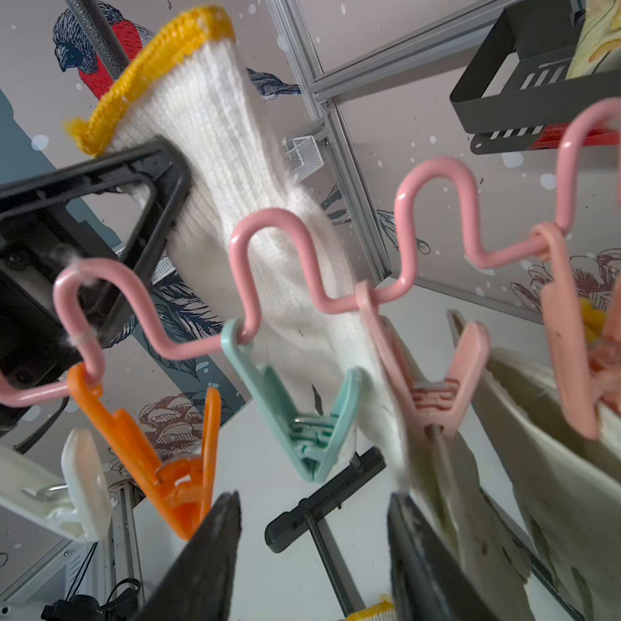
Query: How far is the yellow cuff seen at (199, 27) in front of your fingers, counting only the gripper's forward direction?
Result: About 5.3 centimeters.
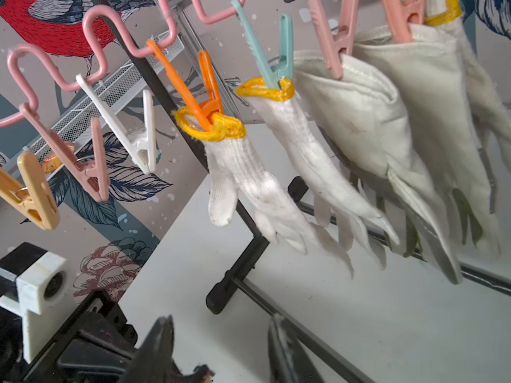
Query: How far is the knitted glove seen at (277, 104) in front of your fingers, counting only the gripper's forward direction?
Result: About 15.6 centimeters.
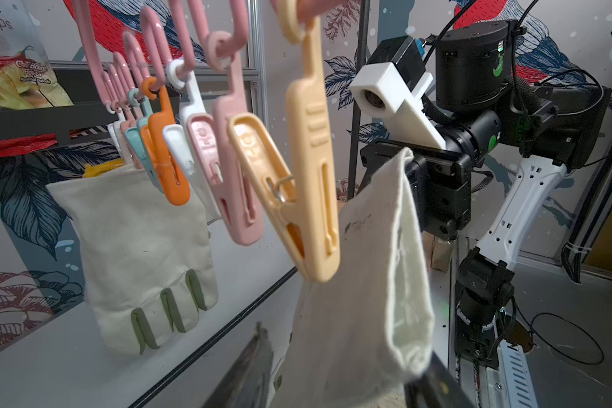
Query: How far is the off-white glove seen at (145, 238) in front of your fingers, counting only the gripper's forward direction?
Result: About 17.8 centimeters.
